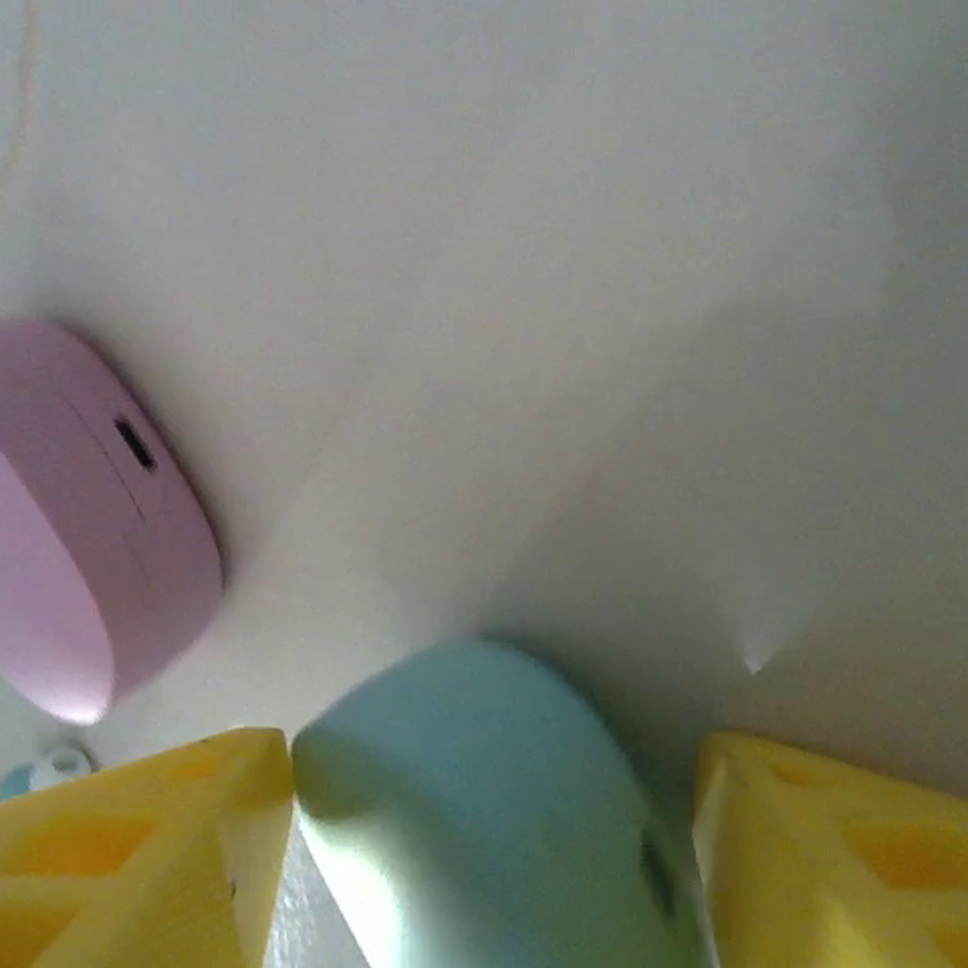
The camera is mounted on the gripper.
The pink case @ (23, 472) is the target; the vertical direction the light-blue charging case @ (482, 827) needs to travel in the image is up.
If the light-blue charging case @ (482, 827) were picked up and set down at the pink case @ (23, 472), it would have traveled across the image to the left.
